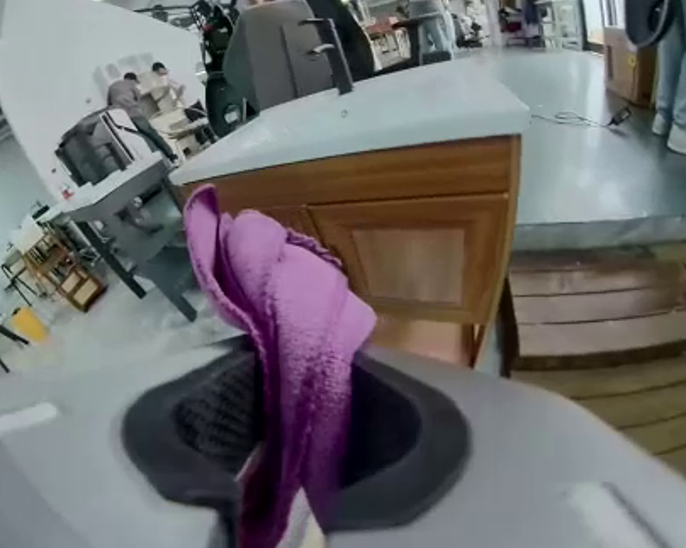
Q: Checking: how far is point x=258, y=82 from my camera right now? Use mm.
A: 722 mm
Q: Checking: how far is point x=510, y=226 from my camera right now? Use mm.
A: 329 mm
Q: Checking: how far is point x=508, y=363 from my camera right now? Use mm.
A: 741 mm
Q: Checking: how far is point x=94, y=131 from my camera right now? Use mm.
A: 1500 mm
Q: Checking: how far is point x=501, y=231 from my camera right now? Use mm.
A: 338 mm
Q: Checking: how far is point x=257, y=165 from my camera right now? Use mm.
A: 369 mm
